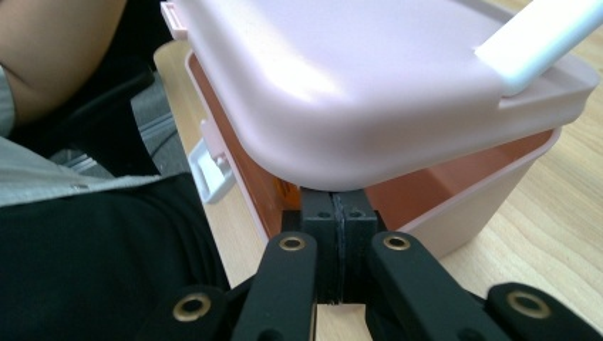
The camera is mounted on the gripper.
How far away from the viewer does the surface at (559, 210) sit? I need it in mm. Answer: 243 mm
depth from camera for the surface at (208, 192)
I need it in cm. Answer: 20.0 cm
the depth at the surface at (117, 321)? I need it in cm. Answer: 22.7 cm
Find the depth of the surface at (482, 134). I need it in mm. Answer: 97 mm
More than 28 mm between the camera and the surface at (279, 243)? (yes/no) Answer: Yes
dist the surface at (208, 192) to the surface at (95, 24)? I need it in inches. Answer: 10.5 in
